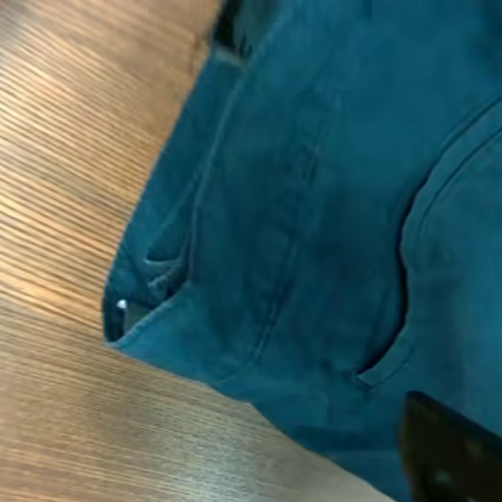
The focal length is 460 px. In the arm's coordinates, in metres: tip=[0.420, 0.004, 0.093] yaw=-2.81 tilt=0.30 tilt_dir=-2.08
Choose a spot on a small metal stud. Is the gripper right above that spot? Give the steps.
Small metal stud: pixel (122, 306)
Spot straight below the gripper: (140, 277)
Error right in the picture ≈ -0.007 m
Error up in the picture ≈ -0.014 m
Picture right, in the arm's axes = (cos(yaw), sin(yaw)) = (cos(-2.81), sin(-2.81)) = (-0.946, -0.326)
Picture up, in the arm's axes = (-sin(yaw), cos(yaw)) = (0.326, -0.946)
Move = error right × picture right + error up × picture up = -0.007 × (-0.946, -0.326) + (-0.014) × (0.326, -0.946) = (0.002, 0.016) m
Target = tip + move = (0.420, 0.004) + (0.002, 0.016) = (0.422, 0.020) m
Distance to move = √(0.002² + 0.016²) = 0.016 m
Lined up (within 0.02 m)? 0.016 < 0.02, so yes
